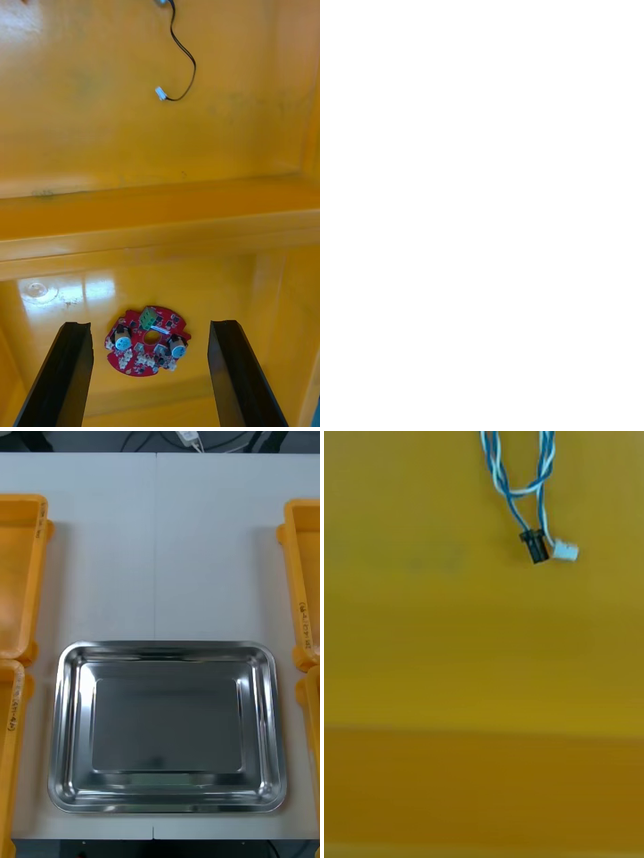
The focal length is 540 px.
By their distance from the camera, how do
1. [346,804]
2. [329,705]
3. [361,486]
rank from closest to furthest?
1. [346,804]
2. [361,486]
3. [329,705]

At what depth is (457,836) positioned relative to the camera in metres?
0.15

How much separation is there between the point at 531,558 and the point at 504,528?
0.052 feet

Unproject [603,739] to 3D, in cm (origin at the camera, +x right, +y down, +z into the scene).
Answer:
(4.6, 3.7, 20.1)

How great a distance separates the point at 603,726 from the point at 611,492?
0.275ft

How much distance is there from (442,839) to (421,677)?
6.7 cm

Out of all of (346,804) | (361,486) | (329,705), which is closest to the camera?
(346,804)

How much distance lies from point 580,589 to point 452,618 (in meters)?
0.05

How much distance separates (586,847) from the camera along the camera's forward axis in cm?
14.3

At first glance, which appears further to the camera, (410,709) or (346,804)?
(410,709)

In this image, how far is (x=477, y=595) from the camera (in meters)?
0.19

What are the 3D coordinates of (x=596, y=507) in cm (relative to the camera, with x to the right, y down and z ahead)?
(3.8, -4.5, 18.0)

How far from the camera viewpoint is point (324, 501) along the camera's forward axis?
0.18 m

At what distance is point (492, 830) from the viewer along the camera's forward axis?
150 millimetres

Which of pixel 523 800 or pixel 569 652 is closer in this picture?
pixel 523 800

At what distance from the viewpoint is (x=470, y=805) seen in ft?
0.53

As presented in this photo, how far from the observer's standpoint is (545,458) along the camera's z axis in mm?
176

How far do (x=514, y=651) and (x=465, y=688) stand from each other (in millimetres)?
23

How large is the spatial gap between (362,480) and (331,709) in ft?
0.27

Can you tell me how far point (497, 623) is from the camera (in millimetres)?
192

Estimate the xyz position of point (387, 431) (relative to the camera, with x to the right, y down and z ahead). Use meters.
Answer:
(-0.030, -0.066, 0.177)

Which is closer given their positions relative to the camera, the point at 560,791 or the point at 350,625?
the point at 560,791

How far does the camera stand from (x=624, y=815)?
157 millimetres
